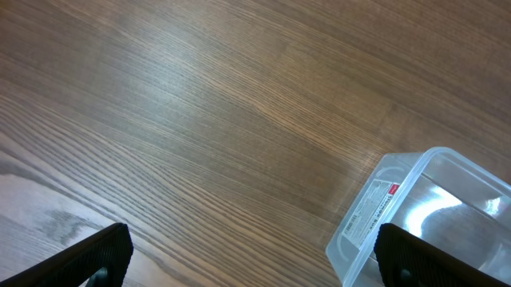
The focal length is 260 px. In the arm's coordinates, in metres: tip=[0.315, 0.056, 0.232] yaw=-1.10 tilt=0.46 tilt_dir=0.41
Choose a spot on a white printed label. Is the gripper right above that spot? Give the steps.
White printed label: pixel (382, 190)
Going straight down, the gripper lands at: (248, 170)
Error right in the picture ~ 0.150 m
Error up in the picture ~ -0.014 m
Picture right, in the arm's axes = (cos(yaw), sin(yaw)) = (cos(-1.10), sin(-1.10)) = (0.454, -0.891)
Picture up, in the arm's axes = (-sin(yaw), cos(yaw)) = (0.891, 0.454)
Move = error right * picture right + error up * picture up = 0.150 * (0.454, -0.891) + (-0.014) * (0.891, 0.454) = (0.056, -0.140) m
Target = tip + move = (0.315, 0.056) + (0.056, -0.140) = (0.371, -0.084) m
Length of the move = sqrt(0.056**2 + (-0.140)**2) = 0.151 m
Lined up (within 0.02 m)? 0.151 >= 0.02, so no
